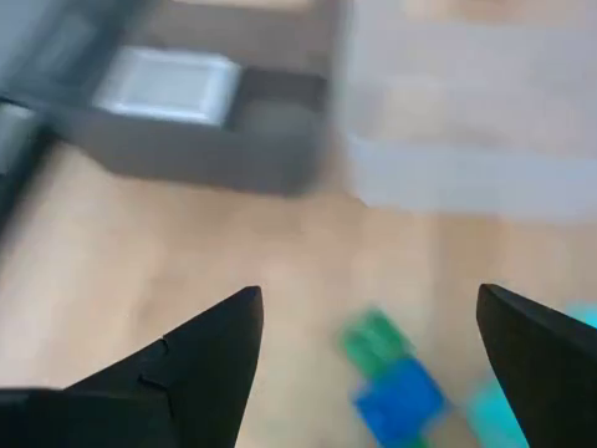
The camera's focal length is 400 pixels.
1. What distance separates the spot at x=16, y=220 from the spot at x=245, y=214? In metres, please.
0.170 metres.
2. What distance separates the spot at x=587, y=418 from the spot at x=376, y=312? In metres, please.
0.198 metres.
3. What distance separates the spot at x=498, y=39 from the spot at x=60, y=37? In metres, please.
0.358 metres.
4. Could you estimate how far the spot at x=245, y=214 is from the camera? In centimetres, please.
29.9 centimetres.
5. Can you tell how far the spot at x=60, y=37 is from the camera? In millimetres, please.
302 millimetres.
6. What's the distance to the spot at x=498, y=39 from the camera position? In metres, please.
0.353 metres.
